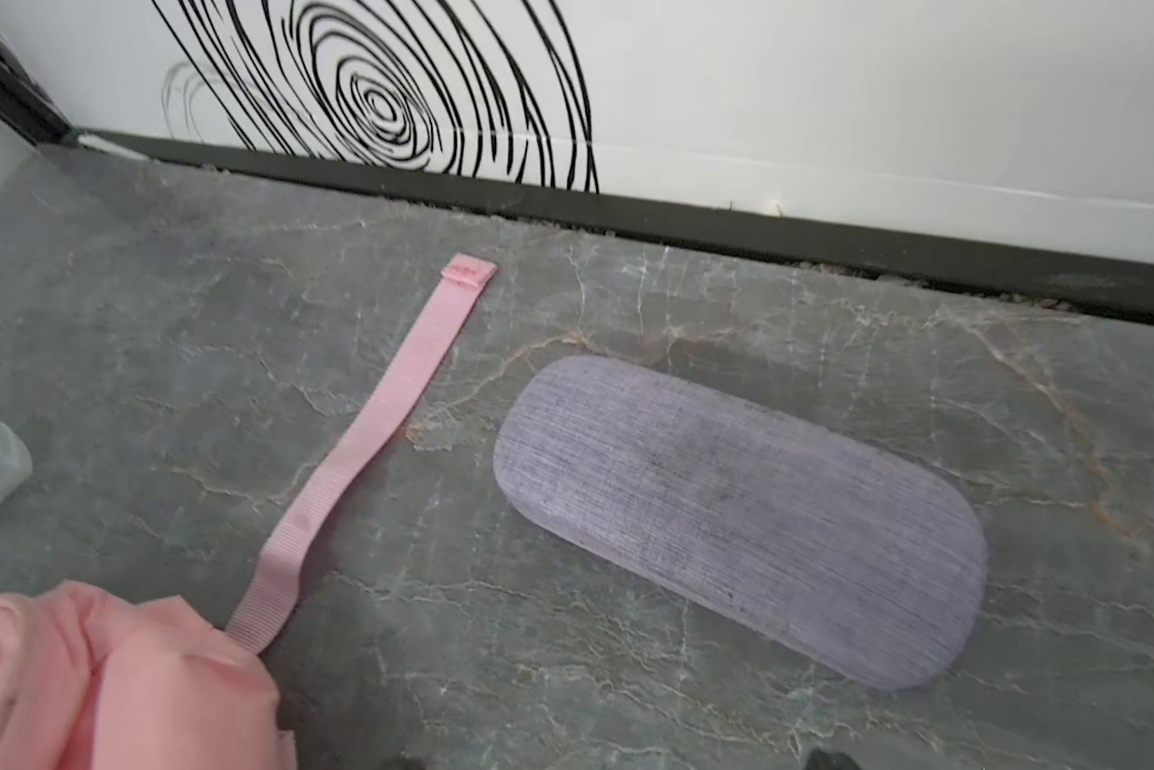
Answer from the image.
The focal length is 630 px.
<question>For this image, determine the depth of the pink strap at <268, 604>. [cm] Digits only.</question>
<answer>26</answer>
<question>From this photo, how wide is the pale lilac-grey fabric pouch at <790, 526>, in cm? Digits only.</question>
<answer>6</answer>
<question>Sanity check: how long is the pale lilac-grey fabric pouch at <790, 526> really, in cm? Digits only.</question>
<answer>16</answer>
